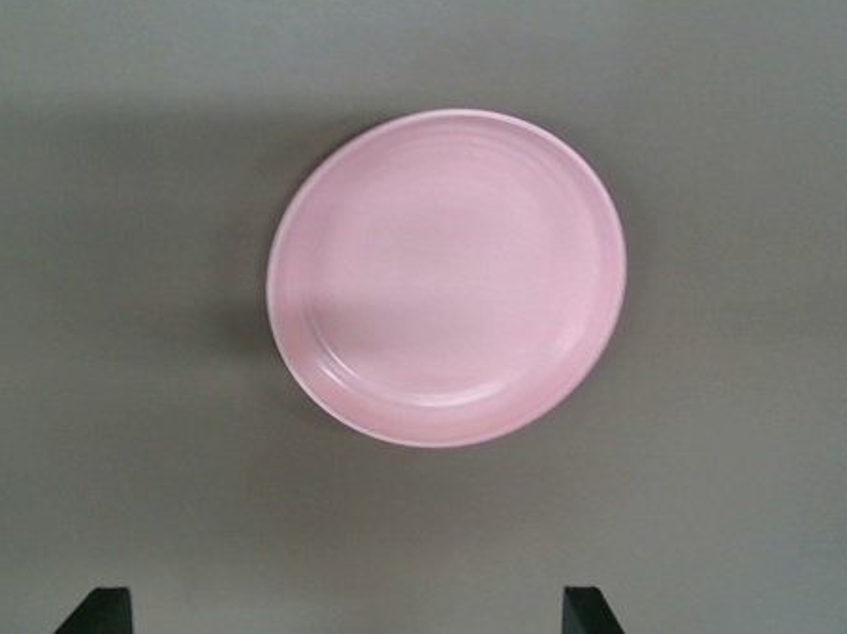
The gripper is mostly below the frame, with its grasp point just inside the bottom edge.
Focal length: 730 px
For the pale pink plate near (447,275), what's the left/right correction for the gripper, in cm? right by 3.9
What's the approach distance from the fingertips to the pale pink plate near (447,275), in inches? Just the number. 10.4
